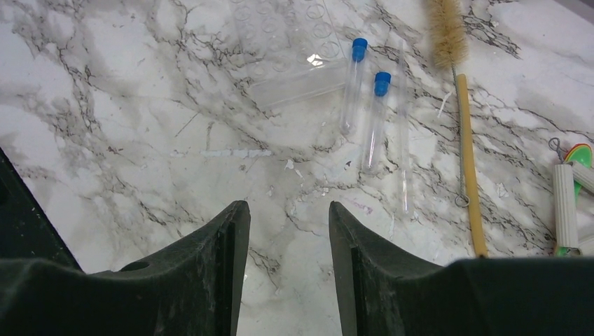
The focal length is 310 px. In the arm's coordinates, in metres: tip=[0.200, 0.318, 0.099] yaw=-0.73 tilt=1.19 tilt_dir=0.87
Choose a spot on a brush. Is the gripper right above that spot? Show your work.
Brush: at (450, 47)
Where the gripper would land: (301, 229)
Offset right in the picture ≈ 0.122 m
Offset up in the picture ≈ 0.137 m
Picture right, in the arm's axes = (cos(yaw), sin(yaw)) = (cos(-0.73), sin(-0.73)) = (0.745, -0.667)
Picture up, in the arm's axes = (-sin(yaw), cos(yaw)) = (0.667, 0.745)
Move = offset right * picture right + offset up * picture up = 0.122 * (0.745, -0.667) + 0.137 * (0.667, 0.745) = (0.182, 0.021) m
New position = tip + move = (0.200, 0.318) + (0.182, 0.021) = (0.382, 0.339) m
Distance to move = sqrt(0.182^2 + 0.021^2) = 0.183 m
Lined up (within 0.02 m)? 0.183 >= 0.02, so no
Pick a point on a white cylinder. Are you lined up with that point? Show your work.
White cylinder: at (566, 215)
Where the gripper would land: (301, 229)
Offset right in the picture ≈ 0.175 m
Offset up in the picture ≈ 0.002 m
Picture right, in the arm's axes = (cos(yaw), sin(yaw)) = (cos(-0.73), sin(-0.73)) = (0.745, -0.667)
Picture up, in the arm's axes = (-sin(yaw), cos(yaw)) = (0.667, 0.745)
Move = offset right * picture right + offset up * picture up = 0.175 * (0.745, -0.667) + 0.002 * (0.667, 0.745) = (0.132, -0.115) m
New position = tip + move = (0.200, 0.318) + (0.132, -0.115) = (0.332, 0.203) m
Distance to move = sqrt(0.132^2 + (-0.115)^2) = 0.175 m
Lined up (within 0.02 m)? 0.175 >= 0.02, so no
